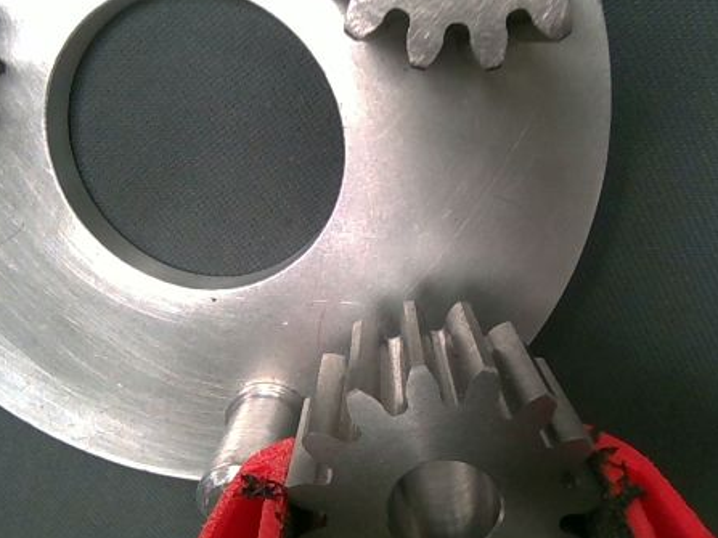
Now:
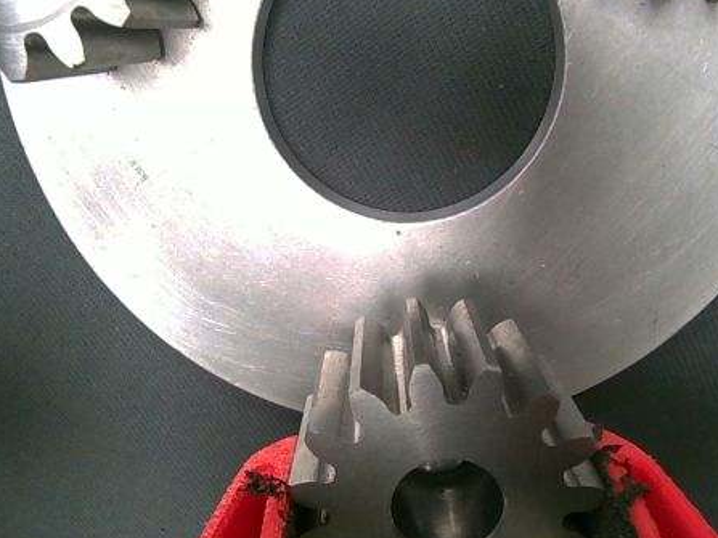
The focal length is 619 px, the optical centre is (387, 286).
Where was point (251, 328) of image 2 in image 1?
[92, 397]
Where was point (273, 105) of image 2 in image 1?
[86, 184]
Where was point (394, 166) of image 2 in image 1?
[204, 236]
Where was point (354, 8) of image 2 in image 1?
[144, 92]
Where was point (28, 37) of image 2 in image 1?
out of view
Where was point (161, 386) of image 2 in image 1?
[17, 450]
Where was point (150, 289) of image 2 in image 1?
out of view
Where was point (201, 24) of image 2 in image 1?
out of view
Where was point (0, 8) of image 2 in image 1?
out of view
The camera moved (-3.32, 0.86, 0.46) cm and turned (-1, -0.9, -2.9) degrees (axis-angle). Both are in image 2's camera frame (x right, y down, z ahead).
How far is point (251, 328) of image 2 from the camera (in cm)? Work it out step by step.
In image 1: (92, 397)
Lens distortion: small
With the camera's turn undone = (92, 397) rotated by (1, 0.9, 2.9) degrees = (100, 370)
Parallax in x = 100 - 251 = -151 px
Pixels from centre = 100 - 387 = -287 px
Depth = (focal length * move right - pixels from centre * move ahead) / parallax = (619 * (-3.32) - (-287) * 0.46) / (-151) = (-2055.08 - (-132.02)) / (-151) = -1923.06 / (-151) = 12.7 cm
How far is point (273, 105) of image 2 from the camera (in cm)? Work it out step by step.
In image 1: (86, 184)
Lens distortion: small
With the camera's turn undone = (86, 184) rotated by (1, 0.9, 2.9) degrees = (103, 159)
Parallax in x = 103 - 273 = -170 px
Pixels from centre = 103 - 387 = -284 px
Depth = (focal length * move right - pixels from centre * move ahead) / parallax = (619 * (-3.32) - (-284) * 0.46) / (-170) = (-2055.08 - (-130.64)) / (-170) = -1924.44 / (-170) = 11.3 cm
